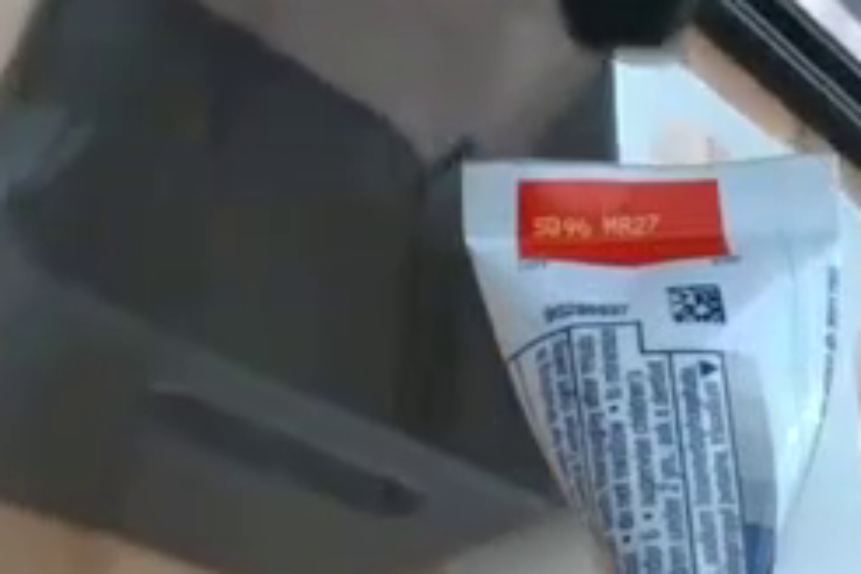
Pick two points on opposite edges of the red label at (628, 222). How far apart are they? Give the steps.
Actual size ≈ 1.9 cm
Endpoints: (519, 225), (722, 221)
Size in pixels = √((722 − 519)² + (225 − 221)²) = 203 px
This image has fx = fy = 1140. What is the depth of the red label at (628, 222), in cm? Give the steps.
Depth = focal length × actual size / size in pixels = 1140 × 1.9 / 203 = 10.7 cm
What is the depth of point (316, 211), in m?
0.333
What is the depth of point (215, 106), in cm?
32.4
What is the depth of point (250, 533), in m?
0.239
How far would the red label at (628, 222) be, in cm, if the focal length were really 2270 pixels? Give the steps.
Depth = focal length × actual size / size in pixels = 2270 × 1.9 / 203 = 21.2 cm
